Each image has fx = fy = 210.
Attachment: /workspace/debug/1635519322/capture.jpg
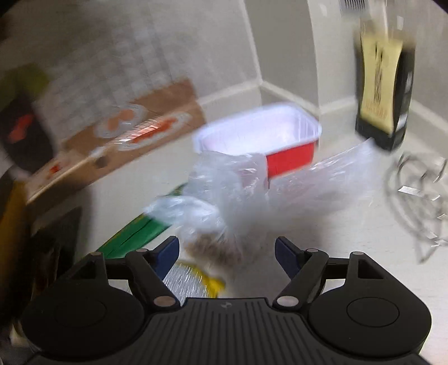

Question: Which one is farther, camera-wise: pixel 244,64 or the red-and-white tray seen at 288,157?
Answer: Pixel 244,64.

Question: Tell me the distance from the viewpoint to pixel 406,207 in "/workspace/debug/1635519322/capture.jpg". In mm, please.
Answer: 216mm.

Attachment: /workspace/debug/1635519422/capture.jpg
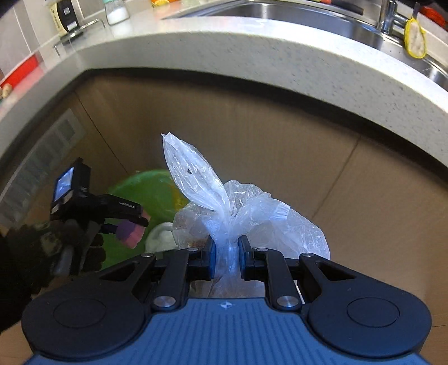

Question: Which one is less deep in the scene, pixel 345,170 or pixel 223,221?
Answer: Pixel 223,221.

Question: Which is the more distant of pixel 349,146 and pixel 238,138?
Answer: Pixel 238,138.

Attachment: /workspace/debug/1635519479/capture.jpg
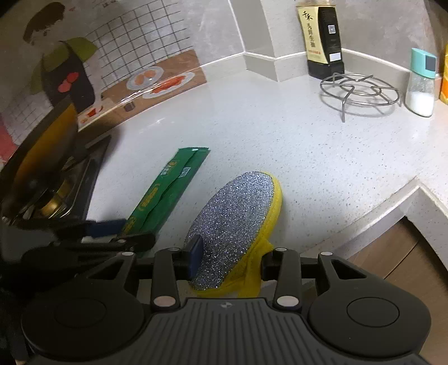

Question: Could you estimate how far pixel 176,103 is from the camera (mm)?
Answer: 510mm.

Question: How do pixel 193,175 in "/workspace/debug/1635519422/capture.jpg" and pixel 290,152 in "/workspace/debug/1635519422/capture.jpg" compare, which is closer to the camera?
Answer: Pixel 193,175 in "/workspace/debug/1635519422/capture.jpg".

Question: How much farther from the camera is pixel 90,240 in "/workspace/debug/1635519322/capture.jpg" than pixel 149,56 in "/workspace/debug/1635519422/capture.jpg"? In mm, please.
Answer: 81mm.

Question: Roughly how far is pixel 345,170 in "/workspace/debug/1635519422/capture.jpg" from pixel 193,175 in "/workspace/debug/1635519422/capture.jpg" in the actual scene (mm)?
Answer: 220mm.

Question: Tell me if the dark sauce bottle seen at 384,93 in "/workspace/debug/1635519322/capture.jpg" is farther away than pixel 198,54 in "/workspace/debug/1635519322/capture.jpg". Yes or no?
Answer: No.

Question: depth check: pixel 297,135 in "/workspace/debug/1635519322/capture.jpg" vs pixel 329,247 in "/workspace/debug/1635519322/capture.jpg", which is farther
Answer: Pixel 297,135 in "/workspace/debug/1635519322/capture.jpg".

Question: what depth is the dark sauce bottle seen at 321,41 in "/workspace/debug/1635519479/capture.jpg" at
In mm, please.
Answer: 324mm.

